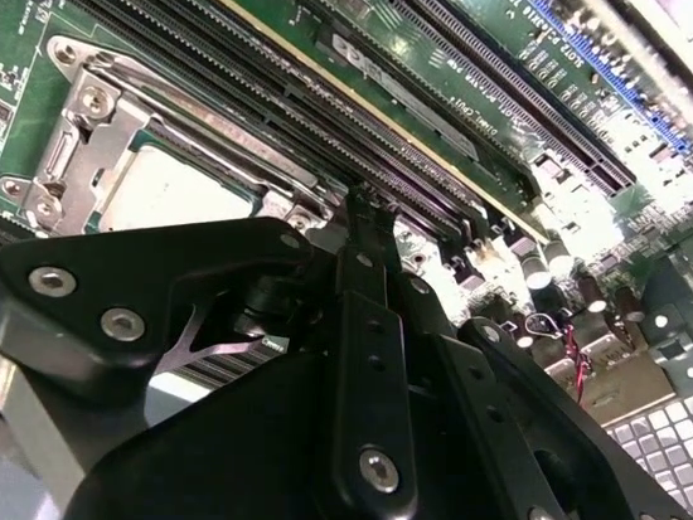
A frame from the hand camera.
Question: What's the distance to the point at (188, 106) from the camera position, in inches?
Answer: Roughly 5.4 in.

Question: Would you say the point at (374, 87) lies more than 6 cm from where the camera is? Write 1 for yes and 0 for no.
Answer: 1

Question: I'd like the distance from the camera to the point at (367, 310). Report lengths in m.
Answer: It's 0.097 m away.

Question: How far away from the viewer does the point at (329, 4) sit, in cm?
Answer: Looks like 12.2 cm.

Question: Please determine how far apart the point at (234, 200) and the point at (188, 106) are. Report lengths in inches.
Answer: About 1.2 in.

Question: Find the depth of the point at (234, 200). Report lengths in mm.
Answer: Close to 154 mm.

